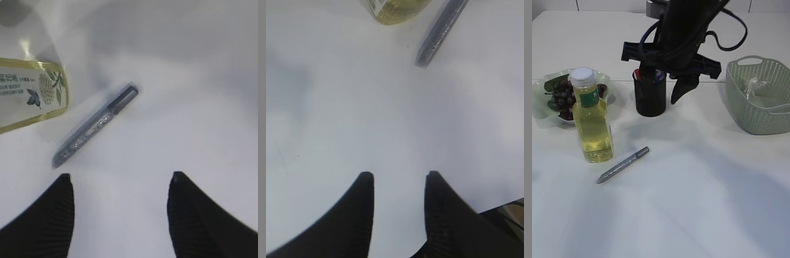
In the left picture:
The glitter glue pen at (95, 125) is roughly 18 millimeters across.
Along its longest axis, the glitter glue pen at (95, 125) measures 129 millimeters.
